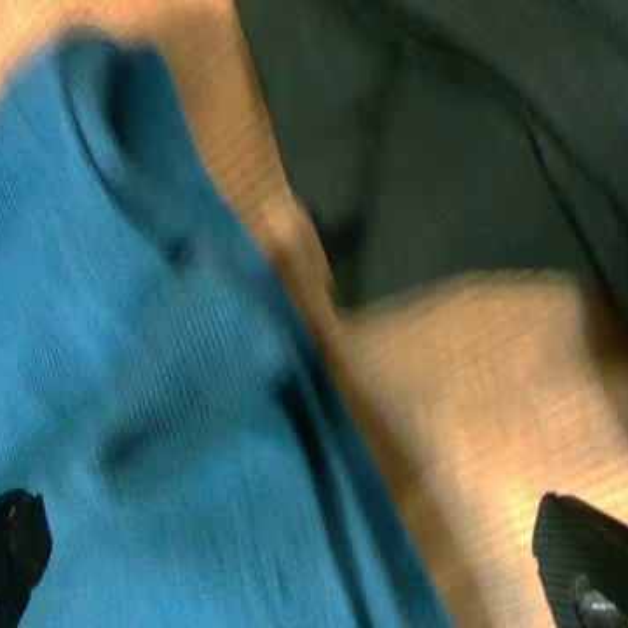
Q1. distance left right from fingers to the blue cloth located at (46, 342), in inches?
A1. 2.6 inches left.

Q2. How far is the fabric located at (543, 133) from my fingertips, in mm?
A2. 80 millimetres.

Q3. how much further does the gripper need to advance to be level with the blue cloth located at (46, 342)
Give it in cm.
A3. 6.2 centimetres.

